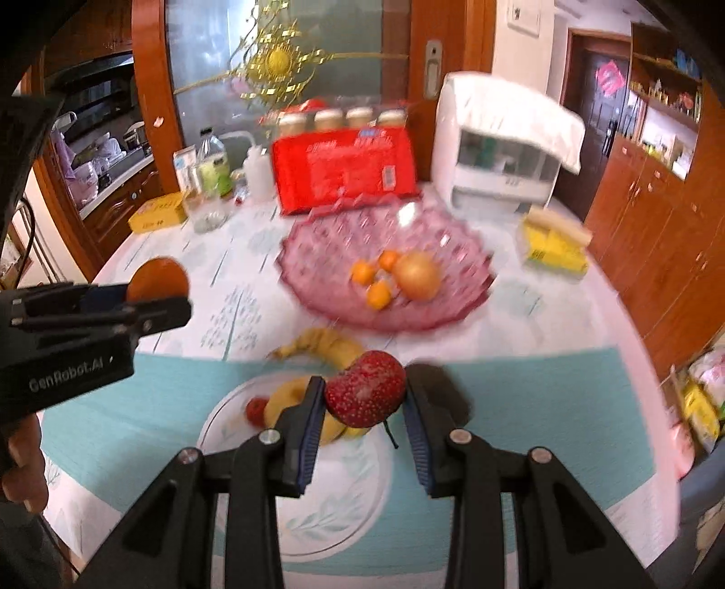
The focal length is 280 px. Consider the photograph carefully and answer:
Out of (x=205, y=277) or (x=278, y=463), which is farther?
(x=205, y=277)

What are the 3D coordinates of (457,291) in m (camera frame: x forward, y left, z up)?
(0.334, -0.118, 0.026)

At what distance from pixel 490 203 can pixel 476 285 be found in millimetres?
298

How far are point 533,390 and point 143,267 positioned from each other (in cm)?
39.3

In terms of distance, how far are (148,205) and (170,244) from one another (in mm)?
220

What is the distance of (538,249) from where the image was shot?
1.285ft

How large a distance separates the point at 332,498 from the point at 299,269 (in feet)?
0.87

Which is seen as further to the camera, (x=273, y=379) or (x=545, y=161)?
(x=545, y=161)

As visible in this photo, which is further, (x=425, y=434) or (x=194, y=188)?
(x=194, y=188)

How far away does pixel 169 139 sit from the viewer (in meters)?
0.51

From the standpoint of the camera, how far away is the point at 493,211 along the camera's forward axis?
51.6 cm

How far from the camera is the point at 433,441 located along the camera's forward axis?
7.7 centimetres

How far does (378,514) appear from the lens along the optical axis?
0.668ft

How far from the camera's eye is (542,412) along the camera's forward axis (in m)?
0.26

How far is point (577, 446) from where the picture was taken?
8.89 inches

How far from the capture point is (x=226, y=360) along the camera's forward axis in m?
0.31

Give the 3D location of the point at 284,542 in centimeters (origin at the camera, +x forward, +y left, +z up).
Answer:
(18.1, 7.3, -21.2)

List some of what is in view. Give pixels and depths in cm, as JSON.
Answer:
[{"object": "red apple", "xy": [364, 389], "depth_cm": 10.1}]
